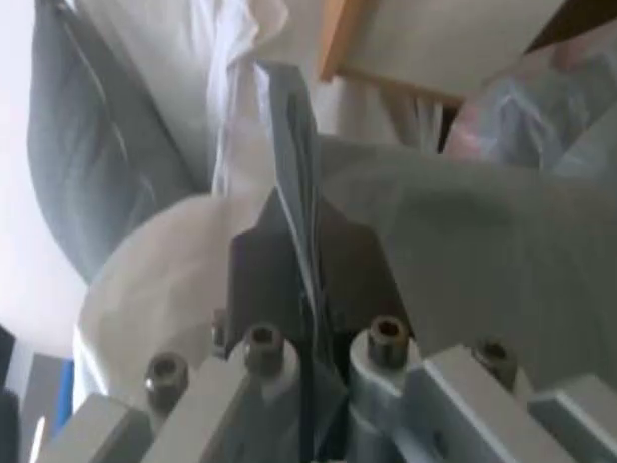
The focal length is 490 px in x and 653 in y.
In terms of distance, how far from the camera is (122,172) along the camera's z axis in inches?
22.48

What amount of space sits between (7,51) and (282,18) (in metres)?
0.775

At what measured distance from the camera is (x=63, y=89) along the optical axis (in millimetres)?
574

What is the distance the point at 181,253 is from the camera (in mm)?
365

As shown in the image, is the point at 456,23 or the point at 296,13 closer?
the point at 456,23

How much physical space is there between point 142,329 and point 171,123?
37.6cm

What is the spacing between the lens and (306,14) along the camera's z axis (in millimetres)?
562

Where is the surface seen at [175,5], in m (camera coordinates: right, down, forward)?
(-0.173, -0.220, 0.607)

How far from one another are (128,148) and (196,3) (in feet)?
0.540

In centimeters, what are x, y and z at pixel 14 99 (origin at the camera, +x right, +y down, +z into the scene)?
(-72.5, -24.3, 110.9)

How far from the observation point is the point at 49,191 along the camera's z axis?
62.1 centimetres

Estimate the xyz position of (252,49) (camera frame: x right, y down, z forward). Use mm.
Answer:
(-65, -155, 546)

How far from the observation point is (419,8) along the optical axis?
0.401 m

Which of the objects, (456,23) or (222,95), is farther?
(222,95)

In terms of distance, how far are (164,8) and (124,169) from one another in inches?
6.67

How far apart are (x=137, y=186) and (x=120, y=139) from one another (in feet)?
0.174

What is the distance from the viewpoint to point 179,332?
330mm

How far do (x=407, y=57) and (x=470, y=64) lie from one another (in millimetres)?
55

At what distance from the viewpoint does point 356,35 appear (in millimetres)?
427

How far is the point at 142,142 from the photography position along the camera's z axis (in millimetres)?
607
